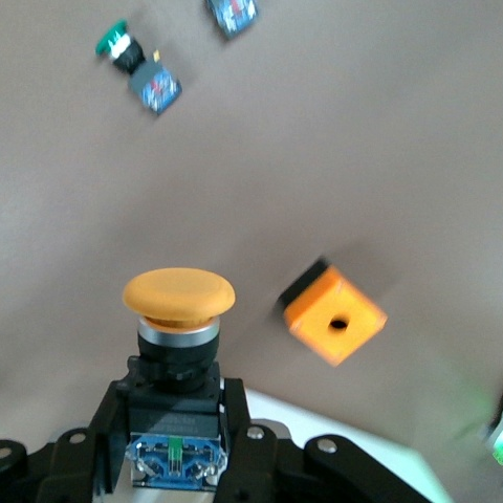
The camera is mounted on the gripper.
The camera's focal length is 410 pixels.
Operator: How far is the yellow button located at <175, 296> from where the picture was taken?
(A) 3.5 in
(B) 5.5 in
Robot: (B) 5.5 in
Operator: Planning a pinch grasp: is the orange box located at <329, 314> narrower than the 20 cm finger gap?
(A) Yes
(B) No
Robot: (A) Yes
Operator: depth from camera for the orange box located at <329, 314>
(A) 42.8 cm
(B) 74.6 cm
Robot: (A) 42.8 cm
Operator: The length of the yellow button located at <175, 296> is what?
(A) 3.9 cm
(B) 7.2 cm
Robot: (A) 3.9 cm
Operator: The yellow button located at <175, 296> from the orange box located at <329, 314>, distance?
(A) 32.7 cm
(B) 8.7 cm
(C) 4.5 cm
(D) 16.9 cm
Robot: (A) 32.7 cm
